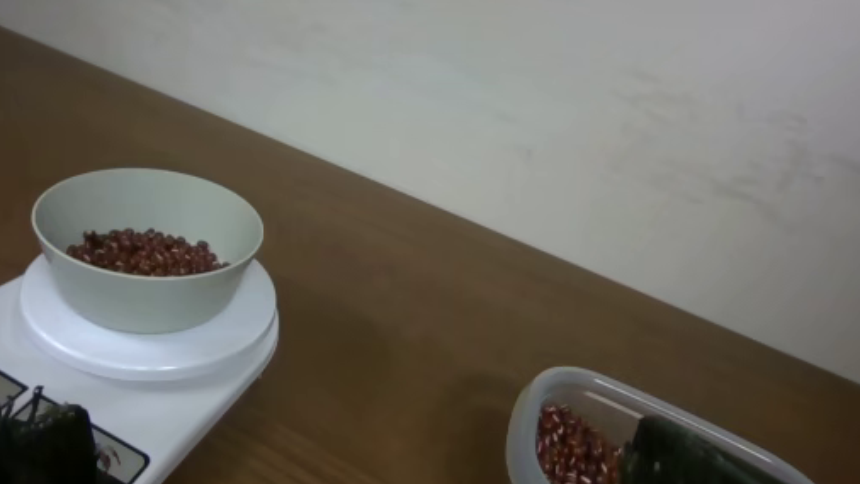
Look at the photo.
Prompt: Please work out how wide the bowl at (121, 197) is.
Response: 11.1 cm

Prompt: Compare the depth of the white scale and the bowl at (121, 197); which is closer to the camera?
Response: the white scale

